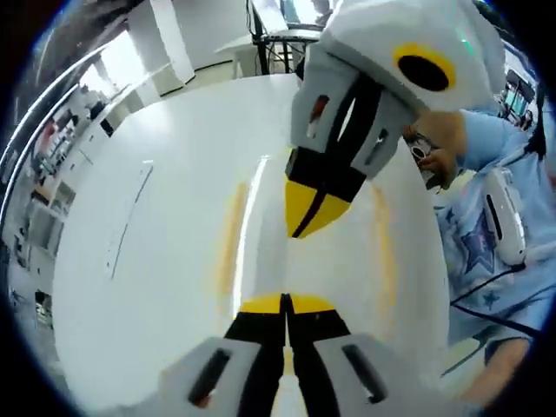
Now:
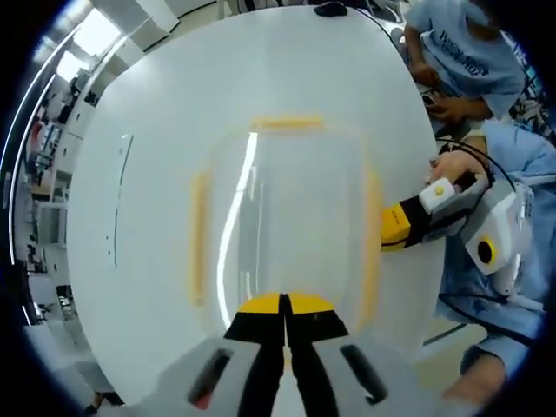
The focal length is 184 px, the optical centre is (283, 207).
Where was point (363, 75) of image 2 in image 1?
hidden
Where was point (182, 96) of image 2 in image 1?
[207, 137]
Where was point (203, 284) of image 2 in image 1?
[214, 300]
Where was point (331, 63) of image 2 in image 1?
hidden
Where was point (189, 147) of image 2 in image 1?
[214, 177]
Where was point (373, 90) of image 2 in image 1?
hidden
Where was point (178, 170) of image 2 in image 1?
[201, 195]
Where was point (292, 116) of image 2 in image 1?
hidden
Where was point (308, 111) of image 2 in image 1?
hidden
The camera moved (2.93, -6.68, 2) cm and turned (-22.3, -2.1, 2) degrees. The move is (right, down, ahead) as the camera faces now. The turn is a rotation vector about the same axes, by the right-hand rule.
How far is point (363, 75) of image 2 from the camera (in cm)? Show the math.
In image 1: hidden, so can't triangulate
Estimated depth ≈ 21.5 cm
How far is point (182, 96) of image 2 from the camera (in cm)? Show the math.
In image 1: (207, 137)
Lens distortion: too large to triangulate
Estimated depth ≈ 26.9 cm
